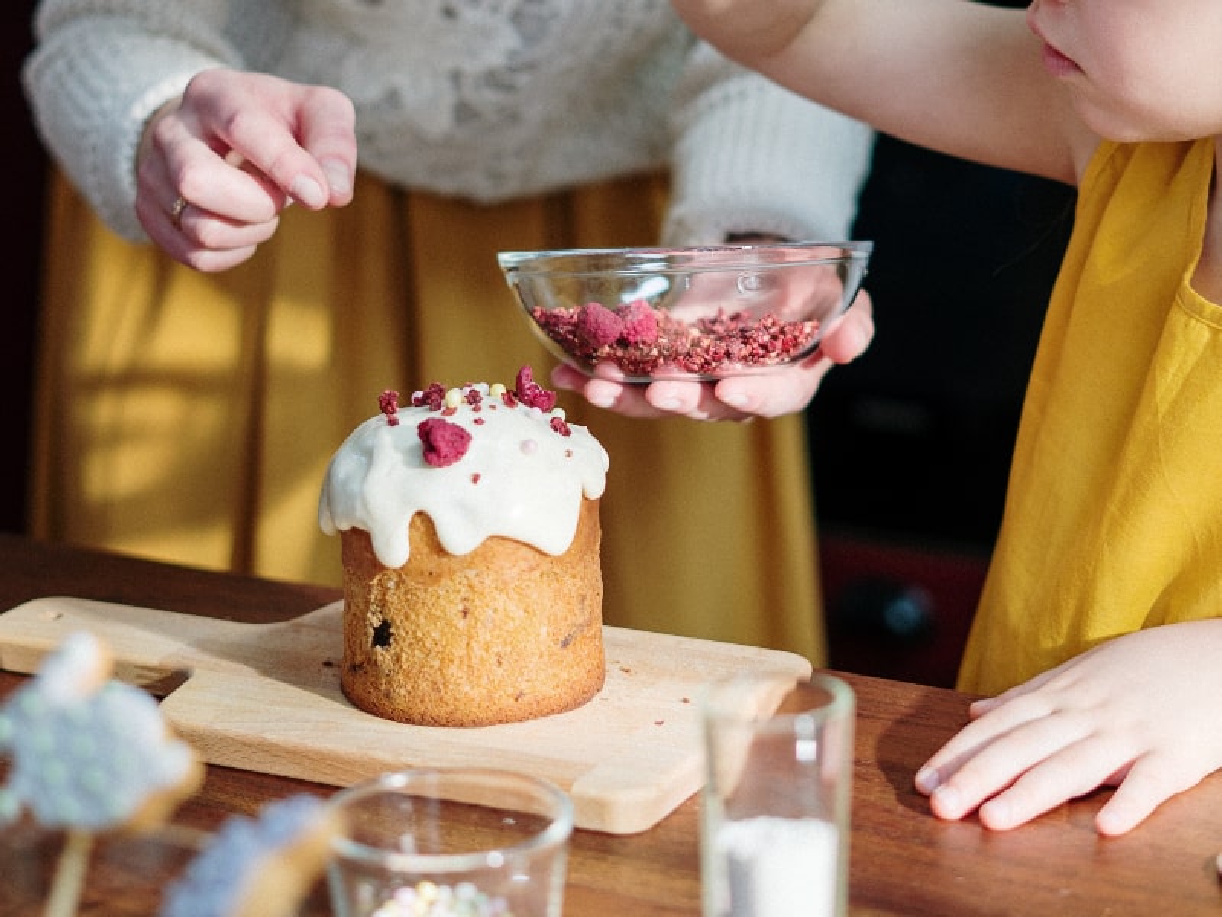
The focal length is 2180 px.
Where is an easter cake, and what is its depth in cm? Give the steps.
Location: (469, 557)
Edges: (466, 385), (472, 725)
Apparent size = sqrt((472 - 466)**2 + (725 - 385)**2) = 340 px
Actual size ~ 11.9 cm
Depth = focal length * actual size / apparent size = 2180 * 11.9 / 340 = 76.3 cm
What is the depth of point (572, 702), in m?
0.77
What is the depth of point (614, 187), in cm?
119.7
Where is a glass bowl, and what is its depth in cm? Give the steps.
Location: (688, 303)
Edges: (526, 309), (856, 294)
Apparent size = sqrt((856 - 526)**2 + (309 - 294)**2) = 330 px
Actual size ~ 13.1 cm
Depth = focal length * actual size / apparent size = 2180 * 13.1 / 330 = 86.5 cm
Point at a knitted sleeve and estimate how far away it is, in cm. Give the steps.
Location: (759, 159)
Edges: (672, 123), (856, 200)
Apparent size = sqrt((856 - 672)**2 + (200 - 123)**2) = 199 px
Actual size ~ 9.8 cm
Depth = focal length * actual size / apparent size = 2180 * 9.8 / 199 = 107.4 cm
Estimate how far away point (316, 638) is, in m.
0.84
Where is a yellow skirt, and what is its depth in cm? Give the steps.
Location: (318, 359)
Edges: (43, 335), (807, 494)
Apparent size = sqrt((807 - 43)**2 + (494 - 335)**2) = 780 px
Actual size ~ 43.6 cm
Depth = focal length * actual size / apparent size = 2180 * 43.6 / 780 = 121.9 cm
